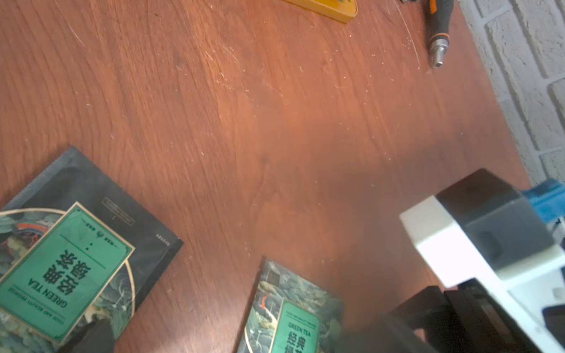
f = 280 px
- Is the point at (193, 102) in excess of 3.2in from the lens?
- Yep
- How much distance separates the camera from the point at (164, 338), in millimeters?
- 152mm
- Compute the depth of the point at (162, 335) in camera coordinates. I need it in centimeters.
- 15.2cm
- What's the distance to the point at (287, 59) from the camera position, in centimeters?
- 26.0cm
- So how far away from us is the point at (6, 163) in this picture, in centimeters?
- 12.4cm
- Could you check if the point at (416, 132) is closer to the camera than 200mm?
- Nope
